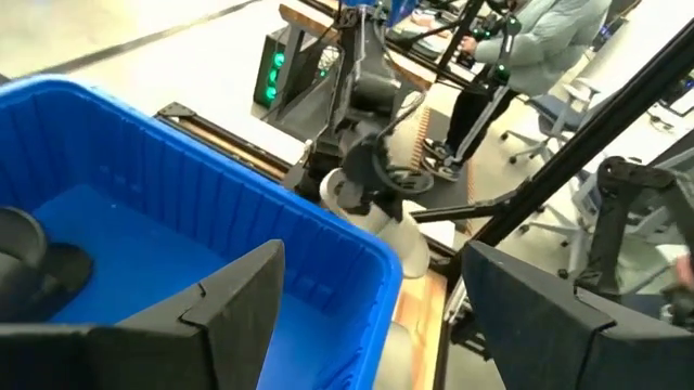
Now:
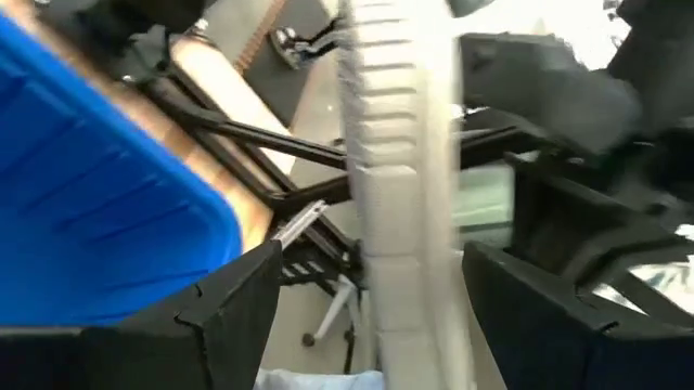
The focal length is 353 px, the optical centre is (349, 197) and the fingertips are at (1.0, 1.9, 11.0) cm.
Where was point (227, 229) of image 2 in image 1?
[387, 260]
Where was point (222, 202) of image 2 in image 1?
[380, 240]
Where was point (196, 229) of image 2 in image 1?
[370, 268]
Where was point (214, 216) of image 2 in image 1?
[378, 251]
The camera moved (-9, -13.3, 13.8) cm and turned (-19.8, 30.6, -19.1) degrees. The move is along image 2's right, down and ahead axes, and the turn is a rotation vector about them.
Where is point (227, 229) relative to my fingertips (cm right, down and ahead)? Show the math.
Match in image 1: (387, 260)
Lens distortion: small
Corrected for the turn = (387, 260) rotated by (19.8, -30.6, 19.1) degrees = (186, 111)
Parallax in y = 111 - 229 = -118 px
Pixels from centre = 111 - 197 = -86 px
Depth = (focal length * move down - pixels from centre * move ahead) / parallax = (353 * (-13.3) - (-86) * 13.8) / (-118) = (-4694.9 - (-1186.8)) / (-118) = -3508.1 / (-118) = 29.7 cm
Right of the camera = (x - centre x) * depth / focal length = (227 - 349) * 29.7 / 353 = -10.3 cm
Down from the camera = (y - centre y) * depth / focal length = (229 - 197) * 29.7 / 353 = 2.7 cm
Offset = (right, down, depth) - fingertips = (-10.3, 2.7, 29.7) - (1.0, 1.9, 11.0) = (-11.3, 0.8, 18.7) cm
Would closing now pinch that exact spot? no
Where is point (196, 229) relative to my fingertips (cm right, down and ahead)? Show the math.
Match in image 1: (370, 268)
Lens distortion: small
Corrected for the turn = (370, 268) rotated by (19.8, -30.6, 19.1) degrees = (163, 113)
Parallax in y = 113 - 229 = -116 px
Pixels from centre = 113 - 197 = -84 px
Depth = (focal length * move down - pixels from centre * move ahead) / parallax = (353 * (-13.3) - (-84) * 13.8) / (-116) = (-4694.9 - (-1159.2)) / (-116) = -3535.7 / (-116) = 30.5 cm
Right of the camera = (x - centre x) * depth / focal length = (196 - 349) * 30.5 / 353 = -13.2 cm
Down from the camera = (y - centre y) * depth / focal length = (229 - 197) * 30.5 / 353 = 2.8 cm
Offset = (right, down, depth) - fingertips = (-13.2, 2.8, 30.5) - (1.0, 1.9, 11.0) = (-14.2, 0.9, 19.5) cm
Would closing now pinch that exact spot? no
